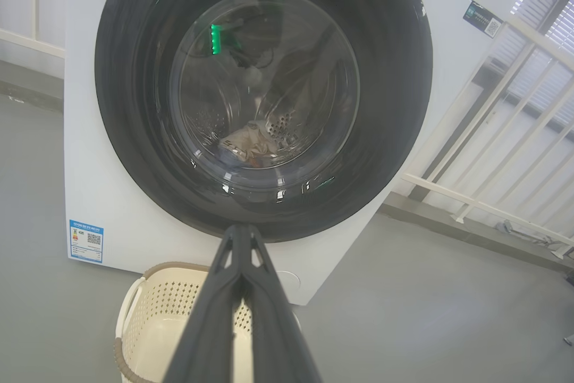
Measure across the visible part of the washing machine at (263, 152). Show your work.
Physical size ≈ 58.1 cm
Opposite edges: (64, 152), (412, 152)
Size in pixels = 412 − 64 = 348 px
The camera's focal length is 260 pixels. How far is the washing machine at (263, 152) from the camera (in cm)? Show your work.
Depth = focal length × physical size ÷ size in pixels = 260 × 58.1 ÷ 348 = 43.4 cm
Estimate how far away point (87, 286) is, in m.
0.555
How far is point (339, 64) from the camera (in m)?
0.382
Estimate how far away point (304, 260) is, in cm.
59.7
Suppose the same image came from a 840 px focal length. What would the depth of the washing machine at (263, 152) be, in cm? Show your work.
Depth = focal length × physical size ÷ size in pixels = 840 × 58.1 ÷ 348 = 140.2 cm
